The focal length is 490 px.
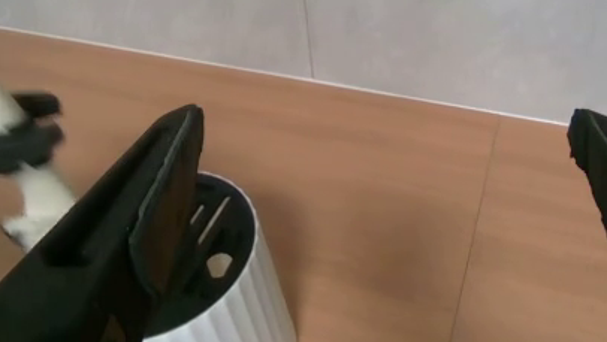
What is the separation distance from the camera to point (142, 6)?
86.5 cm

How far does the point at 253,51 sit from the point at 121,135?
25.0 centimetres

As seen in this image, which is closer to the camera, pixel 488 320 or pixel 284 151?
pixel 488 320

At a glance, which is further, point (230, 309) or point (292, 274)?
point (292, 274)

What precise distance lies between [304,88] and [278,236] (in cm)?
27.6

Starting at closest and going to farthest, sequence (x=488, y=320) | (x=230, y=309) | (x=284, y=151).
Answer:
1. (x=230, y=309)
2. (x=488, y=320)
3. (x=284, y=151)

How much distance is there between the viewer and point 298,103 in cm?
77.9

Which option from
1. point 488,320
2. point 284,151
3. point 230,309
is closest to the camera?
point 230,309

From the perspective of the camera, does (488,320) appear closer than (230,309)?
No

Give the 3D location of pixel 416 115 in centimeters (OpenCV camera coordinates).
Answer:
(17.0, -8.3, 71.8)

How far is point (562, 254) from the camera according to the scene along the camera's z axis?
0.546 metres

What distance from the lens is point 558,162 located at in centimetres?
62.1

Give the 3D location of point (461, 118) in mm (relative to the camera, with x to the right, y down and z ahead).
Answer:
(233, -76, 697)

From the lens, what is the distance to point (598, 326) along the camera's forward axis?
47.9 cm

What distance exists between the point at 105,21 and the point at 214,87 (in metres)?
0.278

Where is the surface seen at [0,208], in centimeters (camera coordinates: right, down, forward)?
(-42.7, 5.1, 74.3)

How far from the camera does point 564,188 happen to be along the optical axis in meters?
0.603

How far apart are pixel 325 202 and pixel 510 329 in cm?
27.7

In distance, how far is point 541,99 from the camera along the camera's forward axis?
646 millimetres

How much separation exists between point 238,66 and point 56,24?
0.424 m

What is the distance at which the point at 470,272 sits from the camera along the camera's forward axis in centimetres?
54.9

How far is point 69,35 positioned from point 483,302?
0.928 m

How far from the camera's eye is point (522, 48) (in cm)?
60.7
